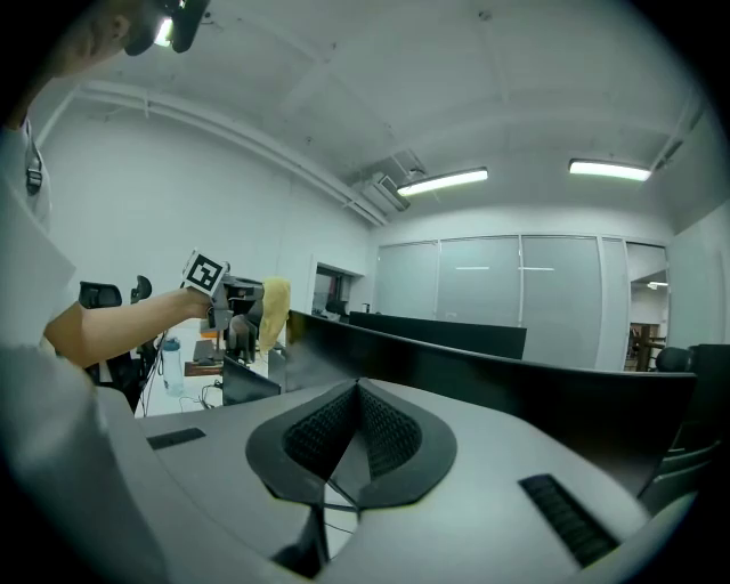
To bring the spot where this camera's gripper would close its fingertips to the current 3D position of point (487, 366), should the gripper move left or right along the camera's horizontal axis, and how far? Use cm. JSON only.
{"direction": "right", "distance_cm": 11.1}

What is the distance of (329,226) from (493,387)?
284.2 cm

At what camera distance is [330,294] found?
125.25 inches

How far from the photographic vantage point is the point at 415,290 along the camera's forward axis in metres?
2.708

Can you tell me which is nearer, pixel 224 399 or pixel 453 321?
pixel 224 399

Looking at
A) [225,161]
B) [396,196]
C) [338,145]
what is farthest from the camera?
[396,196]

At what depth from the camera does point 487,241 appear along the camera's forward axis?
2073 mm

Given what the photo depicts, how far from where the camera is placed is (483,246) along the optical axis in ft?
6.936

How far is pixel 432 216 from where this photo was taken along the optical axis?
2616 millimetres

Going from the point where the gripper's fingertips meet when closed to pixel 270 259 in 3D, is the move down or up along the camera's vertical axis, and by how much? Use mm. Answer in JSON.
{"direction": "up", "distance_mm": 466}

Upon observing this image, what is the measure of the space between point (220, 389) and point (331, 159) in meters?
3.132

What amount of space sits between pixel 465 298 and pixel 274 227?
273.3cm

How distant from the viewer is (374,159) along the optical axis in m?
2.303

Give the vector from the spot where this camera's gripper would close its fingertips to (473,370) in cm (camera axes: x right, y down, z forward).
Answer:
(10.2, 1.4, 2.1)

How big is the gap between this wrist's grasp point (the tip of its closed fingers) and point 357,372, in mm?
129

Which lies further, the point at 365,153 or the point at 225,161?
the point at 365,153

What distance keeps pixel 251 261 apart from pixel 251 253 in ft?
0.308

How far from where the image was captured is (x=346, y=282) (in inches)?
133.41

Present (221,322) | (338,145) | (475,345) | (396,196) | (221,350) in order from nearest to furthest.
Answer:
(221,322), (475,345), (221,350), (338,145), (396,196)

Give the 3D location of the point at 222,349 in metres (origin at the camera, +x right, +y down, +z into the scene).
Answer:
(-1.036, 0.419, 1.031)

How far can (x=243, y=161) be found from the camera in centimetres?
152.9

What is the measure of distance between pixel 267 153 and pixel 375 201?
1.846 metres

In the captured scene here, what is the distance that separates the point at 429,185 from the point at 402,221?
3.579 feet

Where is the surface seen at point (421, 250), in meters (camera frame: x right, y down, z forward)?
(0.945, -0.694, 2.709)

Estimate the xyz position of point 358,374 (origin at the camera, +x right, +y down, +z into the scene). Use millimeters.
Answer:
(-7, 112, 222)

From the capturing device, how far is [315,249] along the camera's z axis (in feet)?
8.113

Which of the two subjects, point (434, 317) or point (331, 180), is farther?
point (434, 317)
